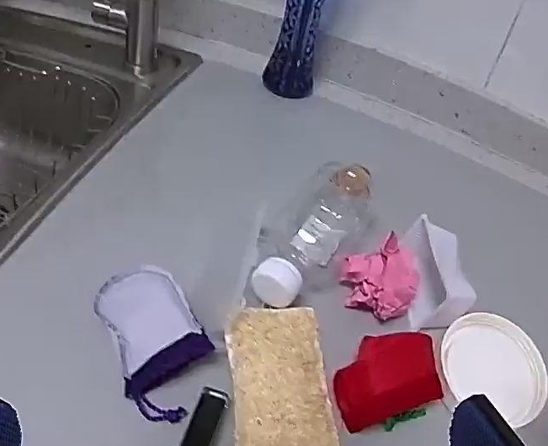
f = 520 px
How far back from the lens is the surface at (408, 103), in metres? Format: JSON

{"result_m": 0.570}

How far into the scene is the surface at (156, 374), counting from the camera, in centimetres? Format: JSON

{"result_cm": 29.2}

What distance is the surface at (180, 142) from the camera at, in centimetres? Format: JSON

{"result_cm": 46.8}

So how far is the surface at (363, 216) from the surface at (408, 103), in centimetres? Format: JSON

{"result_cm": 19.6}

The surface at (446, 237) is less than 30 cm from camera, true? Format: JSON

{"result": false}

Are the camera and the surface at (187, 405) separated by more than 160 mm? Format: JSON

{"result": true}

